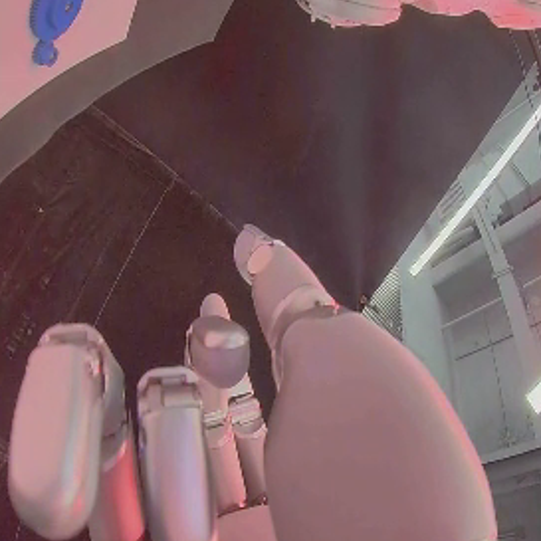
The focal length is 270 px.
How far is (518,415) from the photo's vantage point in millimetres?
1438

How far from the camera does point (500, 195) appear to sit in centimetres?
229.2

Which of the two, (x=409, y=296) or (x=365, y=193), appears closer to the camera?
(x=365, y=193)

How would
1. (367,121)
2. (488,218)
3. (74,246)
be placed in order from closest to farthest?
1. (74,246)
2. (367,121)
3. (488,218)

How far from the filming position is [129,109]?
0.749 metres

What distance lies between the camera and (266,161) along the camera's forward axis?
0.925 metres

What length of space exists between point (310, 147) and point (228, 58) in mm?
358

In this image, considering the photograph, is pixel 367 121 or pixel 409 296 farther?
pixel 409 296

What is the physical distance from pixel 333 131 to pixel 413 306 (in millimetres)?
1779

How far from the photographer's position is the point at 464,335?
223.6cm

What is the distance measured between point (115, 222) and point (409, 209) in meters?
1.131

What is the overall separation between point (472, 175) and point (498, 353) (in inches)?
72.17

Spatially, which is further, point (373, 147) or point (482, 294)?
point (482, 294)

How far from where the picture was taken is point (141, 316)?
0.737 meters

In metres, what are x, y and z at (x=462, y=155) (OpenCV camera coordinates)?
(0.811, -0.445, 0.963)

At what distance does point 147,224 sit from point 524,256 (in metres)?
3.090

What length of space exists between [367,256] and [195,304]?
31.60 inches

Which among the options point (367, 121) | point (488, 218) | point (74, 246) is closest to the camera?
point (74, 246)

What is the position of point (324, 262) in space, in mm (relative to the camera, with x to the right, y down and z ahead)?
(242, -31, 1210)

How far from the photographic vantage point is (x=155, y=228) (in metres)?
0.840

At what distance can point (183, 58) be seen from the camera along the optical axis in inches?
27.53

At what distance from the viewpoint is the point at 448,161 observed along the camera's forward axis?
975 mm

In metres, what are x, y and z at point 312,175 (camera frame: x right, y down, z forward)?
(0.148, -0.284, 0.973)
